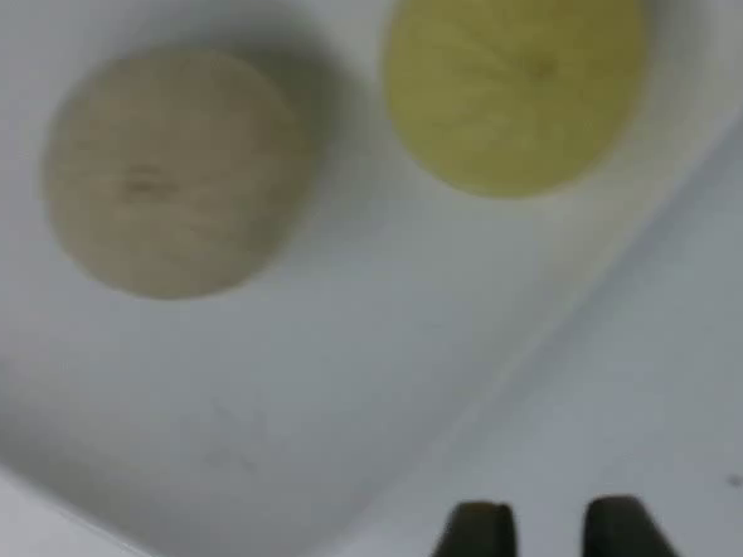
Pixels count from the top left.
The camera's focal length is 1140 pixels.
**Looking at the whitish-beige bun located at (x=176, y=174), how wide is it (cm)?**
5.2

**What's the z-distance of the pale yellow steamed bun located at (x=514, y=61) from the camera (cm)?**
22.0

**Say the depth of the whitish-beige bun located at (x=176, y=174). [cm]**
22.2

